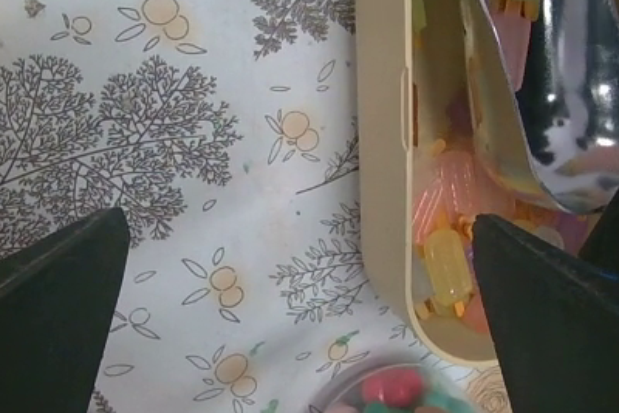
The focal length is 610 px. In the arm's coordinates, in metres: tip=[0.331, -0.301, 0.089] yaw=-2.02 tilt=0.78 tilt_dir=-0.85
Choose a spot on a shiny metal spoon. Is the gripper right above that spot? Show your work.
Shiny metal spoon: at (560, 139)
Spot straight below the gripper: (230, 173)
Error right in the picture ~ 0.096 m
Error up in the picture ~ 0.014 m
Picture right, in the arm's axes = (cos(yaw), sin(yaw)) = (cos(-2.02), sin(-2.02)) = (-0.434, -0.901)
Picture up, in the arm's axes = (-sin(yaw), cos(yaw)) = (0.901, -0.434)
Move = error right * picture right + error up * picture up = 0.096 * (-0.434, -0.901) + 0.014 * (0.901, -0.434) = (-0.029, -0.093) m
Target = tip + move = (0.331, -0.301) + (-0.029, -0.093) = (0.302, -0.394) m
Length of the move = sqrt((-0.029)**2 + (-0.093)**2) = 0.097 m
Lined up (within 0.02 m)? 0.097 >= 0.02, so no
